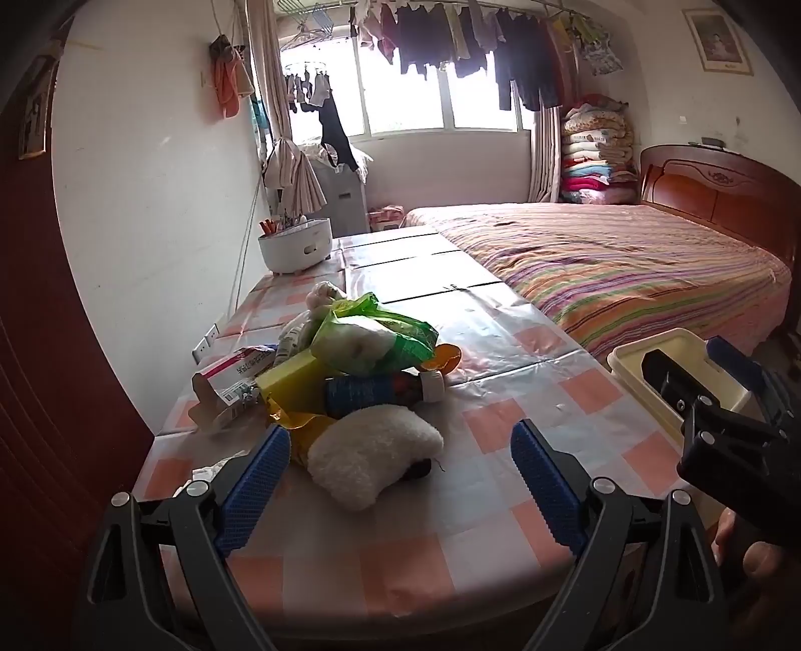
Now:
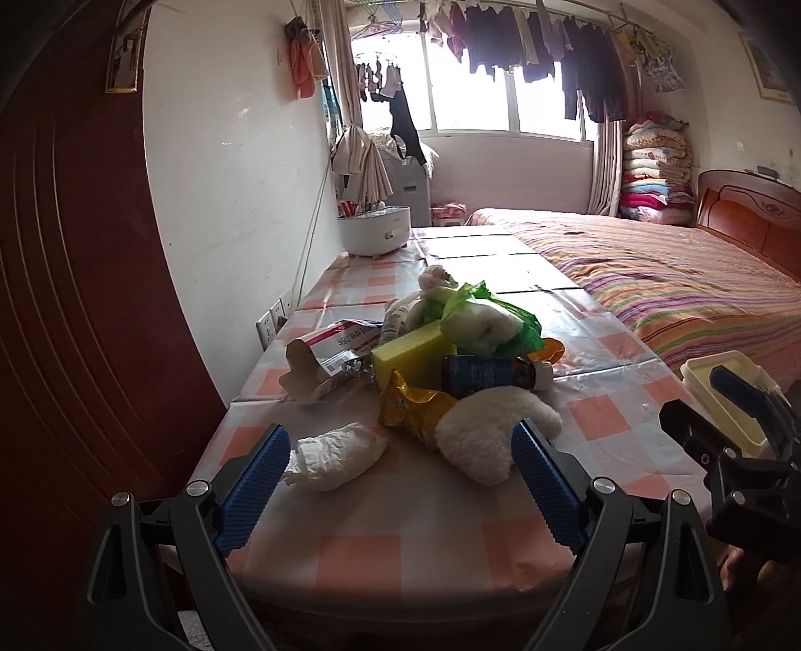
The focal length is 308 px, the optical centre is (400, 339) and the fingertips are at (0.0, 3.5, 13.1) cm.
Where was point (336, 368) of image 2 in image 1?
[234, 397]
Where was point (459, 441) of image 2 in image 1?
[322, 467]
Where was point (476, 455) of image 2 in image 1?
[335, 481]
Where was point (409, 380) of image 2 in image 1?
[288, 406]
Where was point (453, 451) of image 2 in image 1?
[318, 477]
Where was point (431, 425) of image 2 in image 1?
[305, 450]
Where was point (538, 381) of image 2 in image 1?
[427, 393]
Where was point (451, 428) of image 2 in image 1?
[317, 454]
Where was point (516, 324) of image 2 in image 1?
[388, 339]
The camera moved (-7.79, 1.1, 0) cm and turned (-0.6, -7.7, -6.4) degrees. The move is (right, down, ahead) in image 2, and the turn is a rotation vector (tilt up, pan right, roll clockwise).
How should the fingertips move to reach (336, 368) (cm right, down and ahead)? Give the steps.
Match in image 1: (234, 397)
Lens distortion: too large to triangulate
Estimated depth: about 31.8 cm
Right of the camera = (x - centre x) * depth / focal length = (336 - 400) * 31.8 / 308 = -6.6 cm
Down from the camera = (y - centre y) * depth / focal length = (368 - 339) * 31.8 / 308 = 3.0 cm
From the fingertips = (right, down, depth) - fingertips = (-6.6, 3.0, 31.8) - (0.0, 3.5, 13.1) = (-6.6, -0.5, 18.7) cm
Would closing now pinch that exact spot? no
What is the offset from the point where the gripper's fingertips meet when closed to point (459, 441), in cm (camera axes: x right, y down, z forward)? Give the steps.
Match in image 1: (322, 467)
Lens distortion: too large to triangulate
Estimated depth: about 20.5 cm
Right of the camera: about 4.1 cm
Down from the camera: about 7.1 cm
From the fingertips = (right, down, depth) - fingertips = (4.1, 7.1, 20.5) - (0.0, 3.5, 13.1) = (4.1, 3.6, 7.4) cm
Would closing now pinch that exact spot? no
